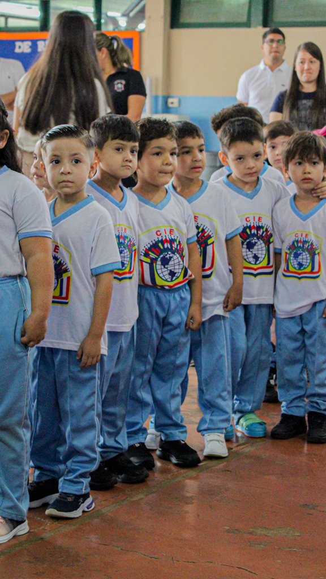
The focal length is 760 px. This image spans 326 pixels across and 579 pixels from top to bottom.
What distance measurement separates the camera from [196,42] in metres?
8.77

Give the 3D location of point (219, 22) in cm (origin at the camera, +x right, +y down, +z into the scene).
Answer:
(65, -308, 872)

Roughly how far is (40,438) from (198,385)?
78cm

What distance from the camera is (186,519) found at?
2.21 meters

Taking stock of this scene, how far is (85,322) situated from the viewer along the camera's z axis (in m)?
2.24

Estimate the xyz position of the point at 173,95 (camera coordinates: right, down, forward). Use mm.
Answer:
(125, -2306, 9000)

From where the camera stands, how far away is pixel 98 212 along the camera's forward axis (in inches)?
88.6

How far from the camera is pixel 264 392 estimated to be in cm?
311

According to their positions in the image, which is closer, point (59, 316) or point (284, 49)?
point (59, 316)

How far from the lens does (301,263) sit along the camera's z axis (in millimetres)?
2990

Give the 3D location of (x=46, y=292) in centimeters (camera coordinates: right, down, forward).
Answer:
(-31, 1, 201)

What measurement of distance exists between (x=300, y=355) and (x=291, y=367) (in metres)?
0.06

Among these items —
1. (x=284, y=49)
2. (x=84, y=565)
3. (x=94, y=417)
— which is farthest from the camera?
(x=284, y=49)

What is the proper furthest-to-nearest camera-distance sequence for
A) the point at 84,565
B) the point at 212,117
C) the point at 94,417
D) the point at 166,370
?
1. the point at 212,117
2. the point at 166,370
3. the point at 94,417
4. the point at 84,565

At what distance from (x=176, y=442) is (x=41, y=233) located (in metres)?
1.08

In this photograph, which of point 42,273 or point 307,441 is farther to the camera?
point 307,441

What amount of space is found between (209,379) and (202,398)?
88mm

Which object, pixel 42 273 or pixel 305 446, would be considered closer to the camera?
pixel 42 273

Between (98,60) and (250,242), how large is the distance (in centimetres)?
102

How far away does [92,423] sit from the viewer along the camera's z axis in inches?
89.3

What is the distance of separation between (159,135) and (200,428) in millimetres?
1096

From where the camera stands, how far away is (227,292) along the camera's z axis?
286 centimetres

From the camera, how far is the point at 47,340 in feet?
7.38
